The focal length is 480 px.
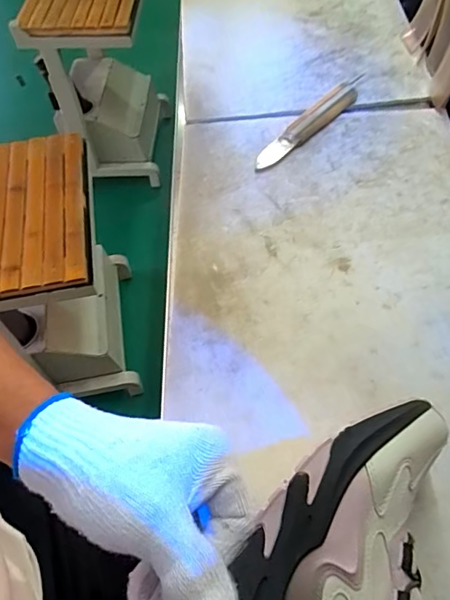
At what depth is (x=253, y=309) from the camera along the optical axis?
415mm

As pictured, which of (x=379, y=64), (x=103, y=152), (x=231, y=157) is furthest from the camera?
(x=103, y=152)

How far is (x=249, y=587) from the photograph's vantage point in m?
0.241

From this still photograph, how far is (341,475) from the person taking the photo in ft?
0.814

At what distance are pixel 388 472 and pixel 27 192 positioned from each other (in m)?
0.826

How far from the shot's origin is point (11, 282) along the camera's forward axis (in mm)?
763

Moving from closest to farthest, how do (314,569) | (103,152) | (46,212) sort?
(314,569), (46,212), (103,152)

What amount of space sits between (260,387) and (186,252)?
0.154 metres

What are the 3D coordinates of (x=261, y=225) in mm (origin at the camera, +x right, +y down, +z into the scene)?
(35, -73, 466)

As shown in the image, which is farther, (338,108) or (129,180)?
(129,180)

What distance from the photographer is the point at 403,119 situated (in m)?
0.537

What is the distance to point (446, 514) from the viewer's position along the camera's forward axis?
31.9 cm

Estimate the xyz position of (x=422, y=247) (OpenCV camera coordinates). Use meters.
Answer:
(0.183, -0.048, 0.441)

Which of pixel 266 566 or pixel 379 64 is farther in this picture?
pixel 379 64

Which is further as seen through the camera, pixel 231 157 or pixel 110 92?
pixel 110 92

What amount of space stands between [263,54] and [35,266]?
0.476 m

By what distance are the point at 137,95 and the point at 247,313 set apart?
4.449 feet

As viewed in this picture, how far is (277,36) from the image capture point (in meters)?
0.648

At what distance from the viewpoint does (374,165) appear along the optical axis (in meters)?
0.503

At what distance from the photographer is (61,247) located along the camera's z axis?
0.802 metres

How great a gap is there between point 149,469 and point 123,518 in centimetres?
2.7

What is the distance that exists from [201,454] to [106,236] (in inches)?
48.84

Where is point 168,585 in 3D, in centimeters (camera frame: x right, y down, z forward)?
(-2.7, 13.6, 22.8)
